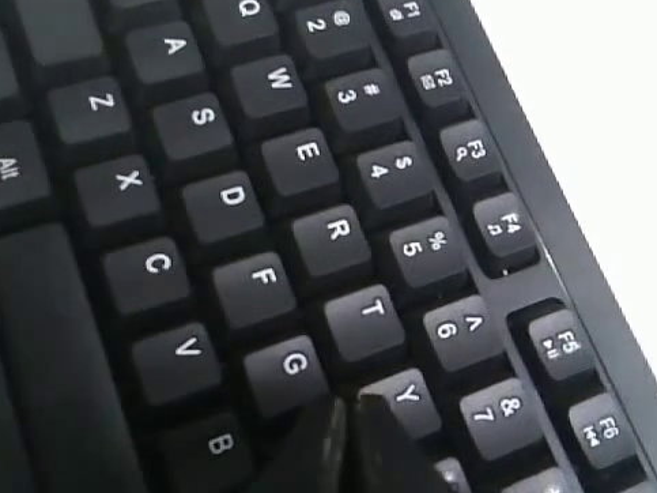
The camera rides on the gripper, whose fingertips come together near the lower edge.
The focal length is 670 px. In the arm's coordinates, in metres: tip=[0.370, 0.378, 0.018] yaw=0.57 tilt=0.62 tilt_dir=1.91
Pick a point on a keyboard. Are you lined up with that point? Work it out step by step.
Keyboard: pixel (197, 215)
Where the gripper would land, going straight down: (338, 477)
Error right in the picture ~ -0.029 m
Error up in the picture ~ 0.051 m
Picture right, in the arm's axes = (cos(yaw), sin(yaw)) = (cos(0.57), sin(0.57)) = (0.842, 0.540)
Picture up, in the arm's axes = (-sin(yaw), cos(yaw)) = (-0.540, 0.842)
Move = error right * picture right + error up * picture up = -0.029 * (0.842, 0.540) + 0.051 * (-0.540, 0.842) = (-0.052, 0.027) m
New position = tip + move = (0.370, 0.378) + (-0.052, 0.027) = (0.318, 0.405) m
Length of the move = sqrt((-0.052)**2 + 0.027**2) = 0.059 m
Lined up (within 0.02 m)? 0.059 >= 0.02, so no
